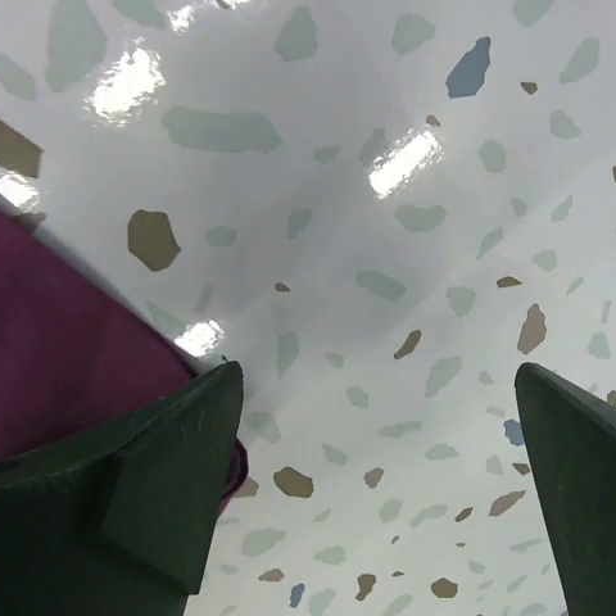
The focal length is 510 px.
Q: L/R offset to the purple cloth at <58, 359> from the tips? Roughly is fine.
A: 10 cm to the left
